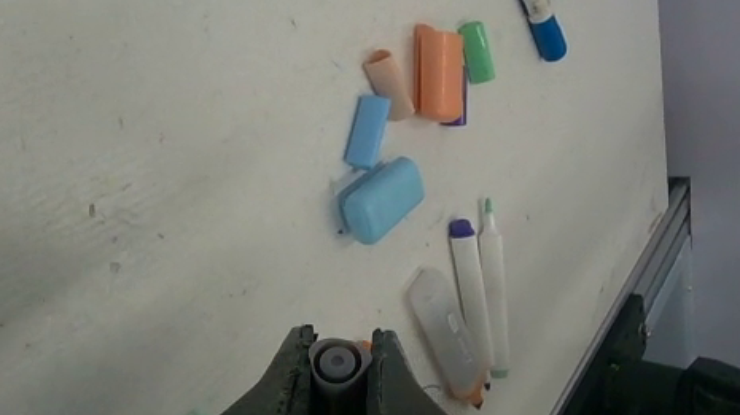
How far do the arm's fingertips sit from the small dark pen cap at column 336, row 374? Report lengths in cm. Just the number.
3.3

